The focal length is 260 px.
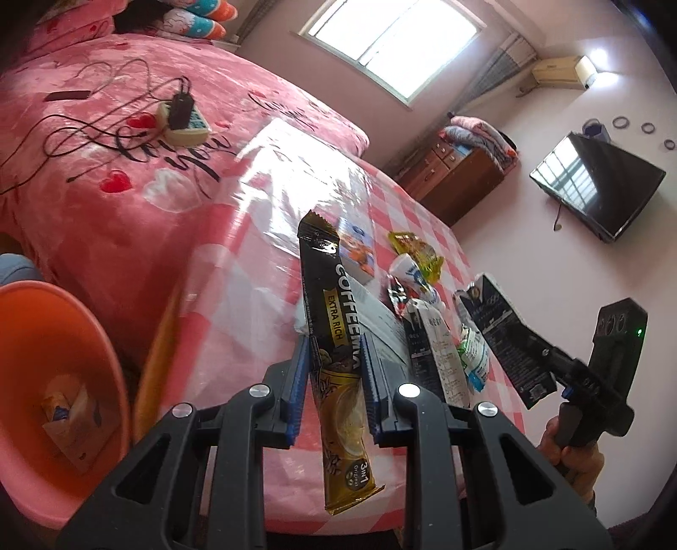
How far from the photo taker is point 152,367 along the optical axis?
11.5cm

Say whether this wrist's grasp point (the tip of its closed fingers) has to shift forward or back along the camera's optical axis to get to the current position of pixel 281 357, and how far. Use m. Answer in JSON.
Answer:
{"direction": "forward", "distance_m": 0.043}

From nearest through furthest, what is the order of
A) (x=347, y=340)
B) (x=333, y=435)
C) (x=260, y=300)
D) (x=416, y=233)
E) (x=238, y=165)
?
(x=333, y=435), (x=347, y=340), (x=260, y=300), (x=238, y=165), (x=416, y=233)

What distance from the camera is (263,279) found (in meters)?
0.204

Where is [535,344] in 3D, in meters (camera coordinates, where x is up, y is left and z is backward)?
(-0.057, -0.167, -0.164)

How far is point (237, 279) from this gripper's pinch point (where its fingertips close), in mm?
86

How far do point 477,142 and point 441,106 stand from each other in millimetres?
1134

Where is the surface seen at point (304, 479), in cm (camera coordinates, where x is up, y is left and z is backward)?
(-12.5, 1.9, -12.3)

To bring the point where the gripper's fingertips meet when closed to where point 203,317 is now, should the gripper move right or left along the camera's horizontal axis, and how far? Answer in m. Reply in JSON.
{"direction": "left", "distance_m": 0.075}

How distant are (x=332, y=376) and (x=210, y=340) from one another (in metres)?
0.073

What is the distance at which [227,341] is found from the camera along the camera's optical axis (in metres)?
0.143

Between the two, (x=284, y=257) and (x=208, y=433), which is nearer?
(x=208, y=433)

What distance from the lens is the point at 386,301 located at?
29.4 cm

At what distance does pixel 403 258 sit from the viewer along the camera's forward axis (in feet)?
1.059

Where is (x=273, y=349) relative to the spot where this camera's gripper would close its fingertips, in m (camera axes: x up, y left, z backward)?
(-0.016, 0.042, -0.043)

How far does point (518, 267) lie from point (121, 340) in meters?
1.317

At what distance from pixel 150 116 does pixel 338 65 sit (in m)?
2.381

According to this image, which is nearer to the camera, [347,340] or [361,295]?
[347,340]

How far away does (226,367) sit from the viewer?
0.441ft

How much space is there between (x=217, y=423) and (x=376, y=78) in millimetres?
2847

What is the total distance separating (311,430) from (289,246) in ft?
0.548

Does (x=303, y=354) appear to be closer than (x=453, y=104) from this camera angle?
Yes

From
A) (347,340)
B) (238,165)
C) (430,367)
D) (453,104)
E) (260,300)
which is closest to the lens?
(347,340)

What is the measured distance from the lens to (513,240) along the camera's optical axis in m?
1.075

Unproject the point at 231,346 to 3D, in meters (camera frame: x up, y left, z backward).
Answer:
(-0.042, 0.062, -0.144)

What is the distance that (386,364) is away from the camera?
0.097m

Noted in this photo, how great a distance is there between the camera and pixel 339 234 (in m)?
0.273
